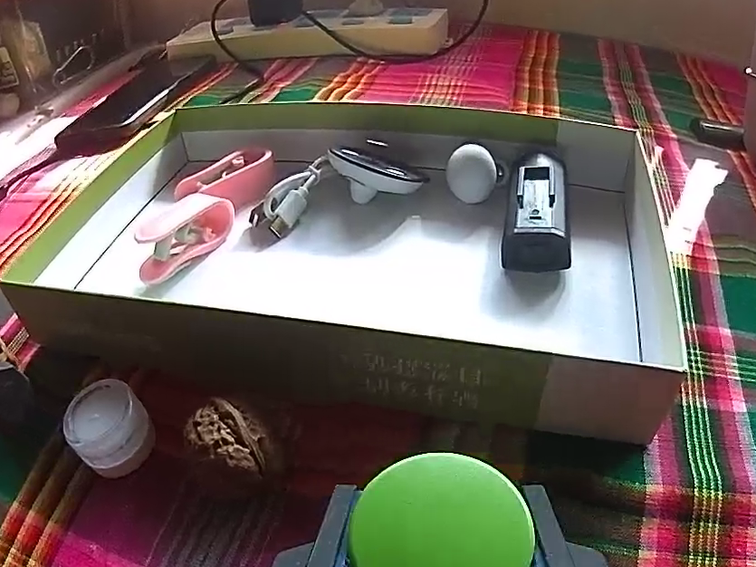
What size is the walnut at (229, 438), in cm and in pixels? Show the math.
Physical size ~ 2.8 cm
Edge pixels: (215, 397), (248, 494)
Apparent size = sqrt((248 - 215)**2 + (494 - 397)**2) = 102 px
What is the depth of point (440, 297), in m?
0.20
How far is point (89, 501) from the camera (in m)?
0.15
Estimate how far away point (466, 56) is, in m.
0.40
